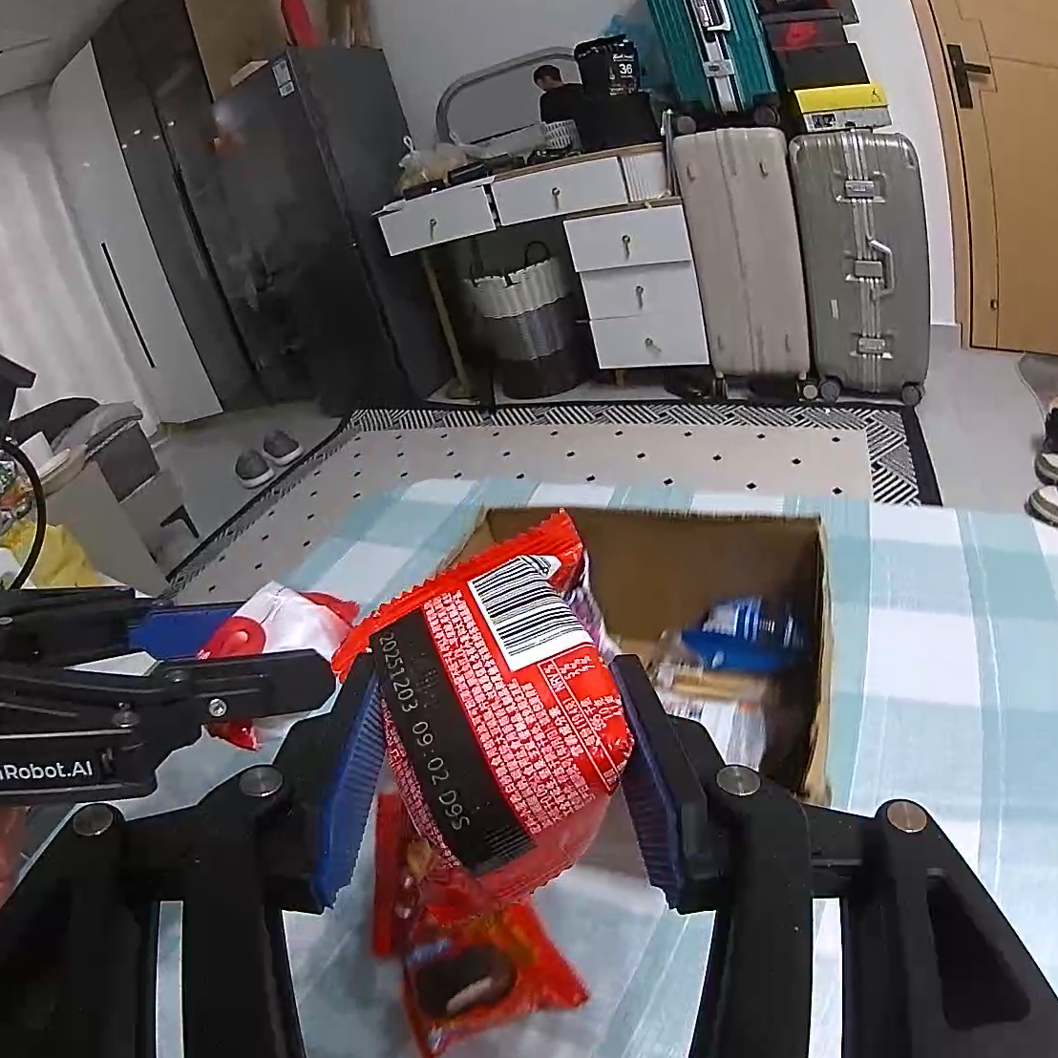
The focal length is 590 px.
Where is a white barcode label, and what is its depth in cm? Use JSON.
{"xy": [529, 623], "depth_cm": 11.5}
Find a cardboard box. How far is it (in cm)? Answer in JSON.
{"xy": [657, 566], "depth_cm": 35.6}
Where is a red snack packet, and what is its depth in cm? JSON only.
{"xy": [508, 743], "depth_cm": 9.9}
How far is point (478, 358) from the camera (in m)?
2.34
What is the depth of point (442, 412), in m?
2.35
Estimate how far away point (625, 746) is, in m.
0.10
